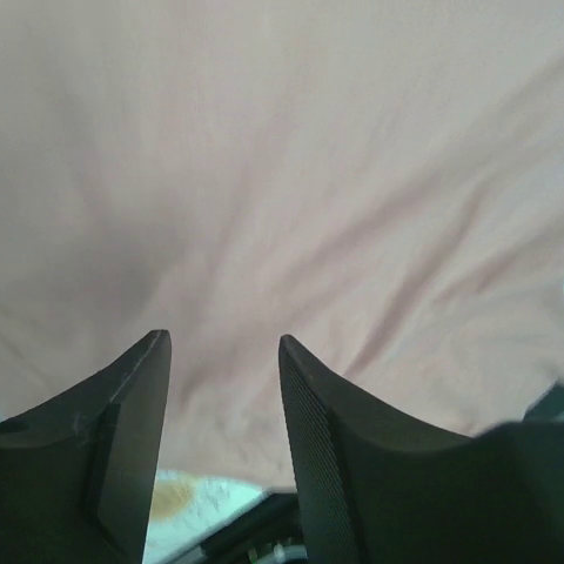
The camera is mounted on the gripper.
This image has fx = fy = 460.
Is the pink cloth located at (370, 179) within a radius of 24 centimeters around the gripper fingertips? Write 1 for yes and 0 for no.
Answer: 1
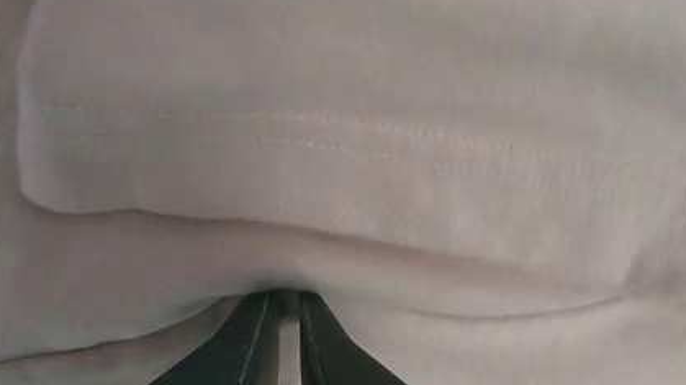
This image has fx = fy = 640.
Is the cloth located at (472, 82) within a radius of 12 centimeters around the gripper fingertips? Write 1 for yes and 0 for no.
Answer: 1
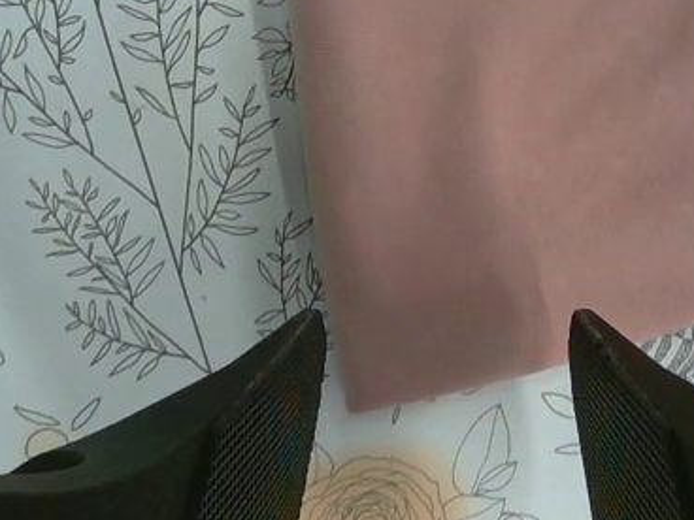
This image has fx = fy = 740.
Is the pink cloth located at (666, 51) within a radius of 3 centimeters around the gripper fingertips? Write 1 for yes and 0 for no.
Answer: 0
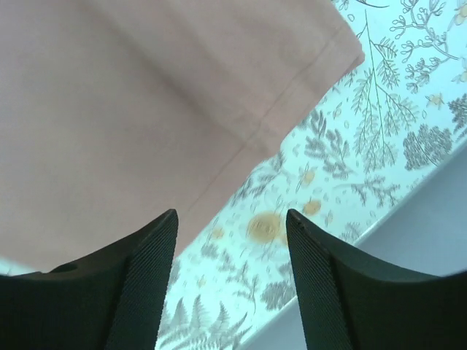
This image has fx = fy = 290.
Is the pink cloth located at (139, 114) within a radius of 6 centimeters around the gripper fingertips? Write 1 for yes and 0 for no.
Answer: 0
